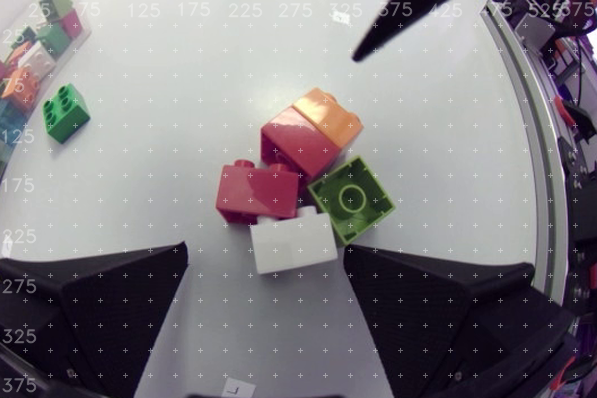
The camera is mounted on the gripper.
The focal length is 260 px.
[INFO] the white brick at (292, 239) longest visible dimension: 3.2 centimetres
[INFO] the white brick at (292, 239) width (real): 1.9 centimetres
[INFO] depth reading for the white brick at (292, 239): 9.6 centimetres
